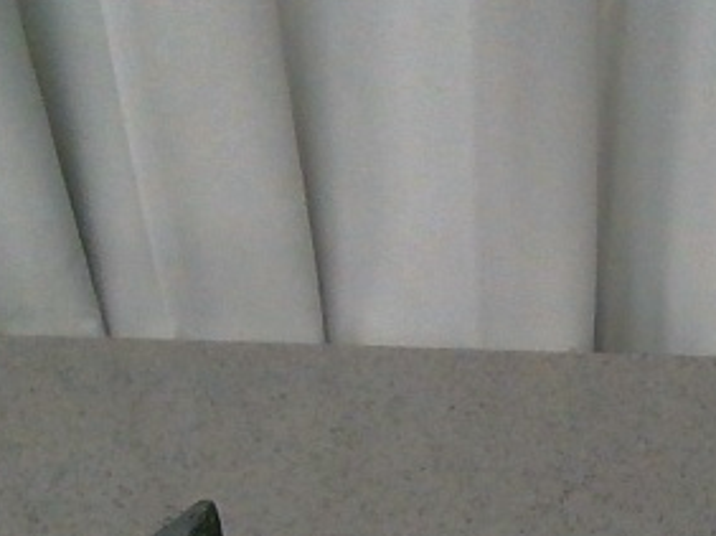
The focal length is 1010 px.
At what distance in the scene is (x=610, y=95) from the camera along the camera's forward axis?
0.568 m

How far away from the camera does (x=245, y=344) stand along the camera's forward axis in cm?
65.4

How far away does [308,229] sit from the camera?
2.056 feet

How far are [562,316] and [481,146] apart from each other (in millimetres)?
125

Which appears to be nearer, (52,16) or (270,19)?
(270,19)

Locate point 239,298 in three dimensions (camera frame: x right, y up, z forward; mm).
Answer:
(-70, -19, 647)

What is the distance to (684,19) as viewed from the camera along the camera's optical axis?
52.6 cm

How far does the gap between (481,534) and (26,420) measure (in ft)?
0.905

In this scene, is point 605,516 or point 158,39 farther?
point 158,39

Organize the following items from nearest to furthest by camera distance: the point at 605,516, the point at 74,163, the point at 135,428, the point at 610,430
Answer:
the point at 605,516 → the point at 610,430 → the point at 135,428 → the point at 74,163

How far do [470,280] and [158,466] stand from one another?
20.5cm

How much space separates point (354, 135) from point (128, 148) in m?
0.128

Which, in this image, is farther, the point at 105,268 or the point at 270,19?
the point at 105,268

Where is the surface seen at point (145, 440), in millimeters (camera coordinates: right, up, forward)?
(-114, -95, 579)

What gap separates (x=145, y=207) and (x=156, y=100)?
7.0cm

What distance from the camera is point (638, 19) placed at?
54.4 centimetres

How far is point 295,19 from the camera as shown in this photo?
57.2 centimetres

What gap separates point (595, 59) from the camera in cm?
55.1

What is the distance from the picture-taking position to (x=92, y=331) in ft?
2.268

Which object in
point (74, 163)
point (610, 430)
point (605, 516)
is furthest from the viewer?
point (74, 163)

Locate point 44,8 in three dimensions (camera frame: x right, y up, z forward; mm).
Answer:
(-170, 144, 603)

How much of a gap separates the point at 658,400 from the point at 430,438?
0.134 metres

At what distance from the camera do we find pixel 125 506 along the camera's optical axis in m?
0.533
